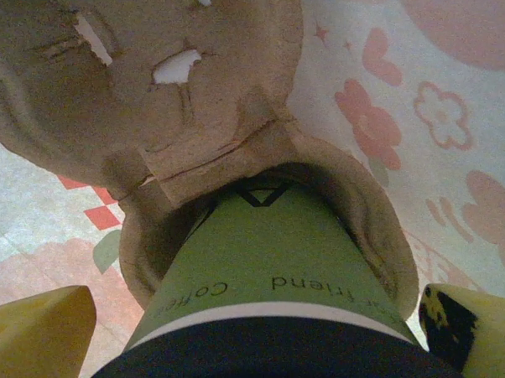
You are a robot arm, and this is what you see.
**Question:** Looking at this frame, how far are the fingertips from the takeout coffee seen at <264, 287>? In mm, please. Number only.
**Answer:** 27

